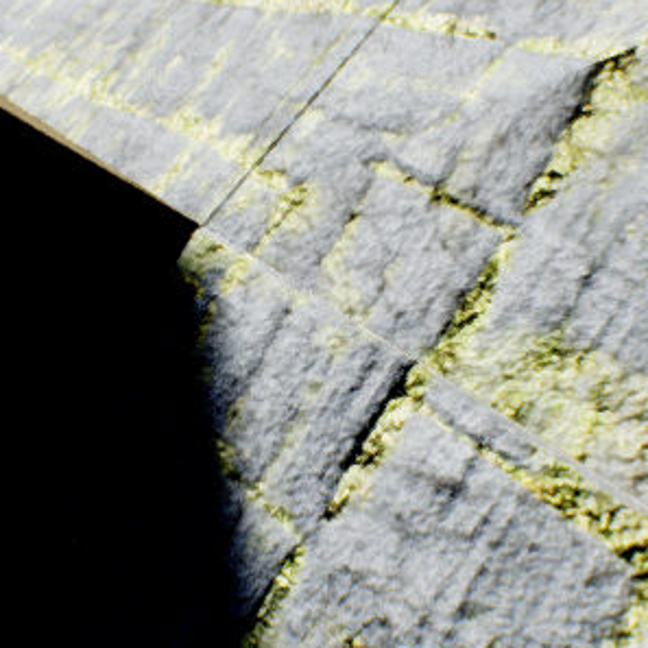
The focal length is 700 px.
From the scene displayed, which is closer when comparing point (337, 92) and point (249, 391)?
point (249, 391)

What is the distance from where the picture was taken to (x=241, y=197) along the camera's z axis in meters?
1.25

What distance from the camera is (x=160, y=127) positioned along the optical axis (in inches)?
61.0

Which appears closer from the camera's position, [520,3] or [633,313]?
[633,313]

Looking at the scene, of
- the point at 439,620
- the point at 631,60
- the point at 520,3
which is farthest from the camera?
the point at 520,3

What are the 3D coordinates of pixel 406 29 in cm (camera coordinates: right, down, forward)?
(15, -54, 125)

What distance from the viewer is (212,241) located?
4.07 feet

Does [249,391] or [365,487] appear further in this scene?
[249,391]

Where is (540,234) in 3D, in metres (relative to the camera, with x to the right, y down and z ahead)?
(0.29, -0.12, 0.95)

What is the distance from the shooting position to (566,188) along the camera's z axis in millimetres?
947

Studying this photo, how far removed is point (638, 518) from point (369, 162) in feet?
2.10

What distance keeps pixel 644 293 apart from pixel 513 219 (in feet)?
0.66

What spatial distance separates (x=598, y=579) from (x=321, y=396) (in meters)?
0.44

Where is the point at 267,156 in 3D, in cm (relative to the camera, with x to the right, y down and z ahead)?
(-11, -31, 128)

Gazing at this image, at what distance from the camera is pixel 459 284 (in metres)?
0.99

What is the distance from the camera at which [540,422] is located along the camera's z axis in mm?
889

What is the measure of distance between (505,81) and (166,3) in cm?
125

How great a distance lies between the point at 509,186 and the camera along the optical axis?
989 mm

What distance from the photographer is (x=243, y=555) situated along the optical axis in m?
1.05

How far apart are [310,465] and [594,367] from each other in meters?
0.42

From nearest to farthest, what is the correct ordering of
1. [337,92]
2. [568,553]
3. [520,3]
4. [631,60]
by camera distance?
[568,553] < [631,60] < [520,3] < [337,92]

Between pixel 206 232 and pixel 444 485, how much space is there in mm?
626

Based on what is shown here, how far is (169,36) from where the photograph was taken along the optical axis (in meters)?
1.79
